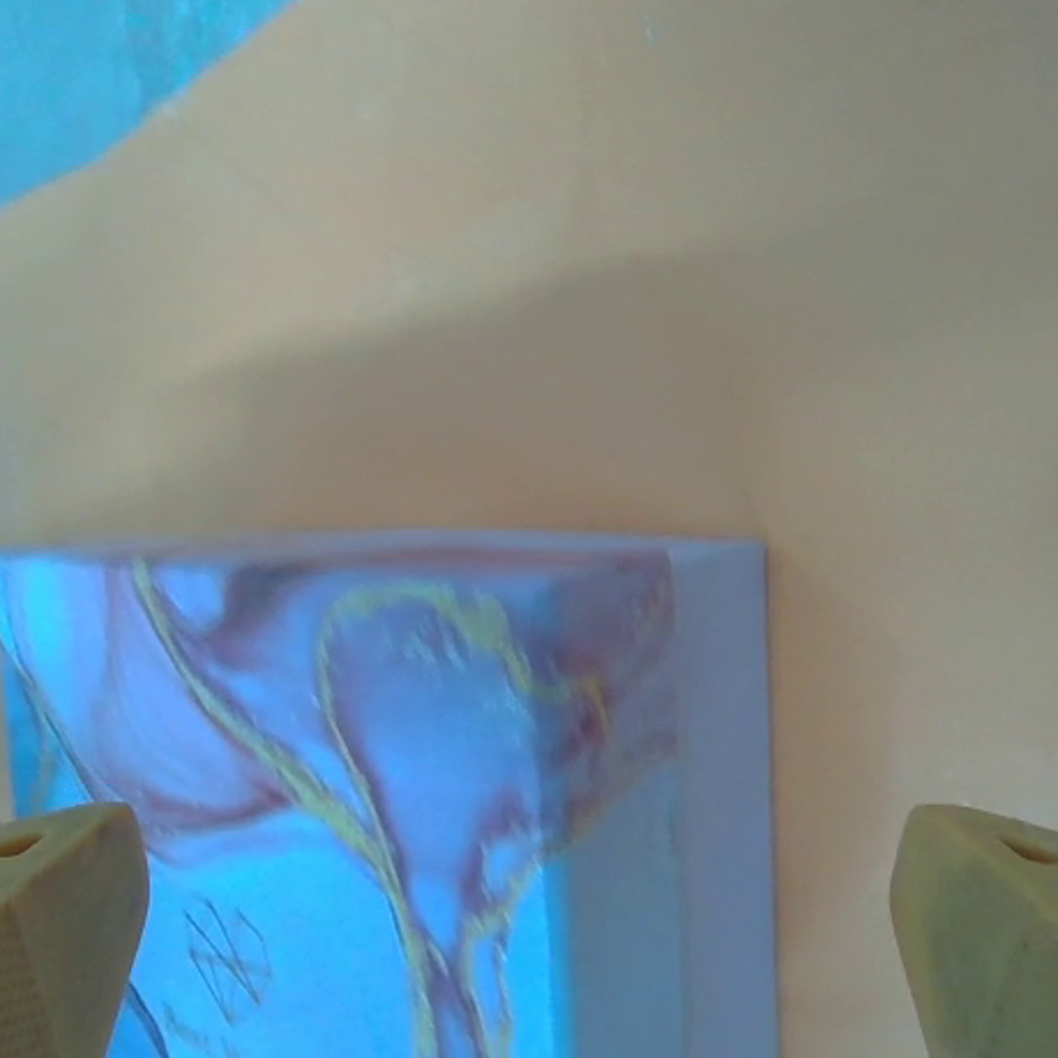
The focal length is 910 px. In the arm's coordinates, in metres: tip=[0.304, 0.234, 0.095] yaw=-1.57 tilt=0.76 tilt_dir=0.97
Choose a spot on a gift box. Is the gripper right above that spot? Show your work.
Gift box: at (443, 777)
Where the gripper would land: (812, 688)
Gap right in the image: about -0.022 m
Gap up in the image: about -0.001 m
Image right, in the arm's axes = (cos(yaw), sin(yaw)) = (cos(-1.57), sin(-1.57)) = (0.001, -1.000)
Image up, in the arm's axes = (-sin(yaw), cos(yaw)) = (1.000, 0.001)
Move = gap right * image right + gap up * image up = -0.022 * (0.001, -1.000) + (-0.001) * (1.000, 0.001) = (-0.001, 0.022) m
New position = tip + move = (0.304, 0.234) + (-0.001, 0.022) = (0.303, 0.256) m
Length of the move = sqrt((-0.001)^2 + 0.022^2) = 0.022 m
Lined up (within 0.02 m)? 0.022 >= 0.02, so no
